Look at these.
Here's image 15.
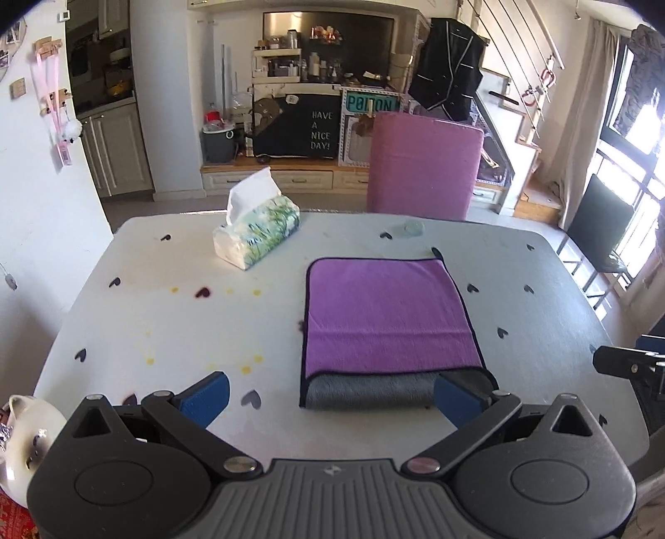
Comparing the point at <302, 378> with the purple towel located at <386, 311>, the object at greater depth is the purple towel located at <386, 311>.
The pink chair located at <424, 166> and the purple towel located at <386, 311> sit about 161.0 centimeters from each other.
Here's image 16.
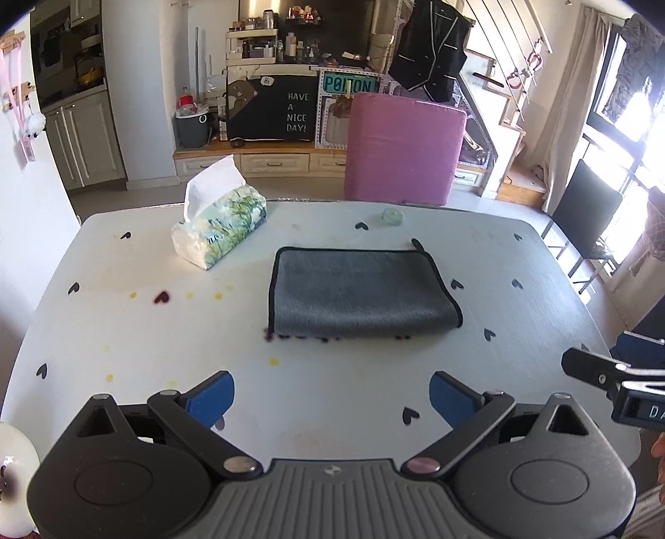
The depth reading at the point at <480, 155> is 202.4 centimeters.
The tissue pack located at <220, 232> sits 48.1 centimeters from the camera.
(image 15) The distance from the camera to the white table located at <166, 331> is 46.0 centimeters.
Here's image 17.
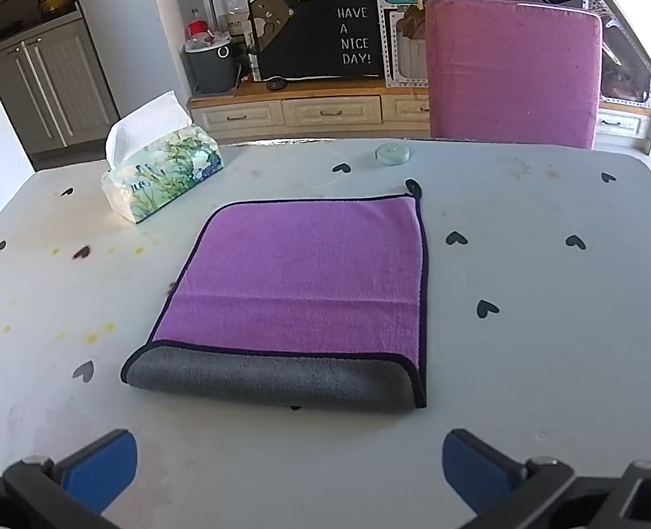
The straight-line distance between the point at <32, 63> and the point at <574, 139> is 280.4 centimeters.
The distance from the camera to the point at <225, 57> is 218.0 centimeters.
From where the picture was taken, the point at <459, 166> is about 67.5 centimeters away.
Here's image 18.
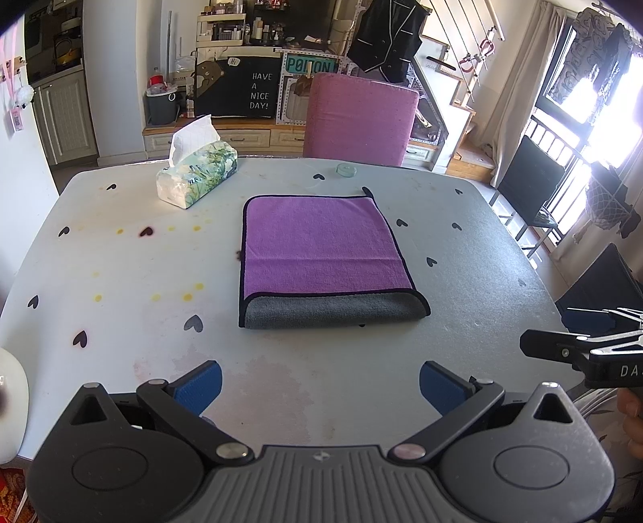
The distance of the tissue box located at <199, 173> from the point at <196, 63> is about 174.1 centimeters.
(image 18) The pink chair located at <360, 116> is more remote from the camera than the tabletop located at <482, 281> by 115.7 centimeters.
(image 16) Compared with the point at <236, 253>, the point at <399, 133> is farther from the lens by 108.8 centimeters.
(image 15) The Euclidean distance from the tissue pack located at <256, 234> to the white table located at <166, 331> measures 23.5 centimeters.
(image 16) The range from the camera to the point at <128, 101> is 138.5 centimeters.
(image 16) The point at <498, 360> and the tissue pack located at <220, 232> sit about 50.1 centimeters from each other.
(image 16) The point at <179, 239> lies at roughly 47.1 centimeters from the camera.
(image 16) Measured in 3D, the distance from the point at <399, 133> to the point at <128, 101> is 178.7 centimeters.
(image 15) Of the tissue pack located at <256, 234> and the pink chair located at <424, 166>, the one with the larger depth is the pink chair.
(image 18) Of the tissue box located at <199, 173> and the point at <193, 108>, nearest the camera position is the tissue box located at <199, 173>.
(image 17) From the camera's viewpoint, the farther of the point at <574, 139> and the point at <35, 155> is the point at <35, 155>.
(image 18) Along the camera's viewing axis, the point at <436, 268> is 55.2 centimeters out.
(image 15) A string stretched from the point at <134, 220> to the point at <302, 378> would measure 62.0 centimeters.
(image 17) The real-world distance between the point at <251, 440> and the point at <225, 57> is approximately 219.7 centimeters.
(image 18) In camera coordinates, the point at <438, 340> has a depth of 45.0 centimeters.
